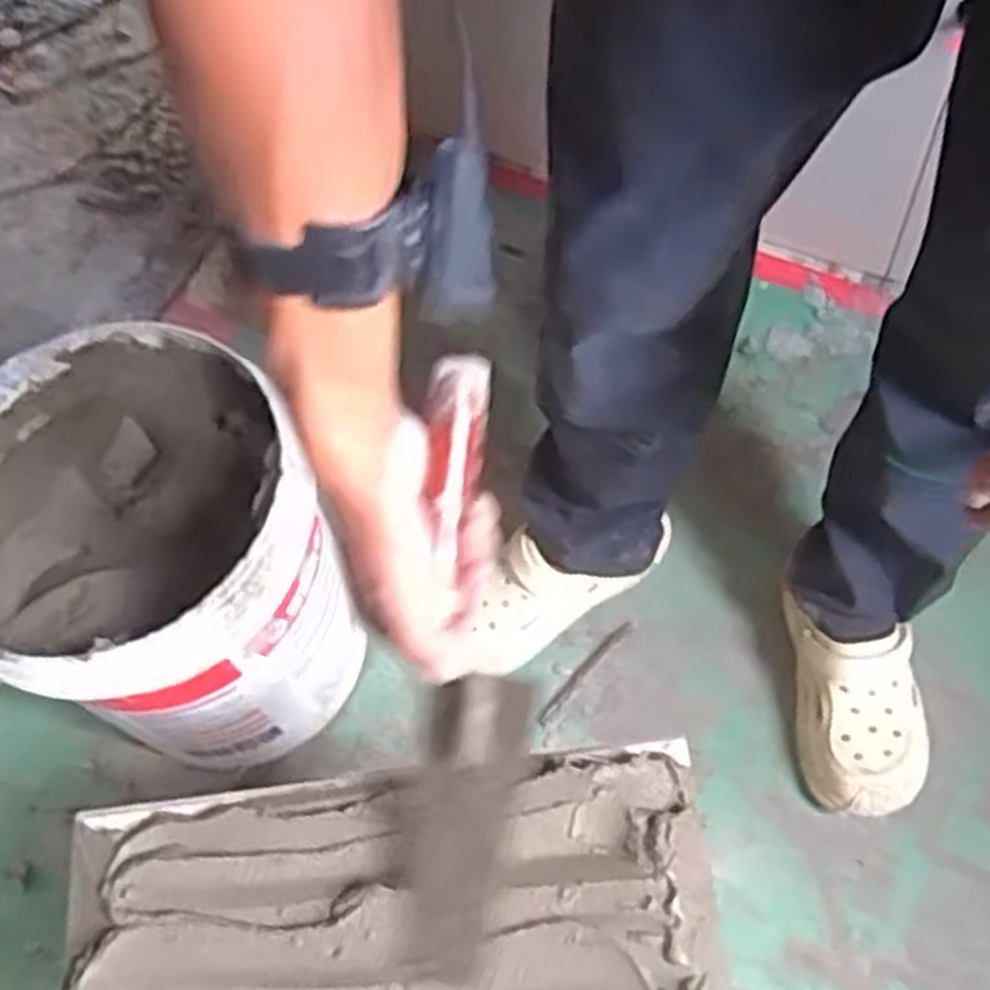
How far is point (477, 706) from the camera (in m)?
0.531
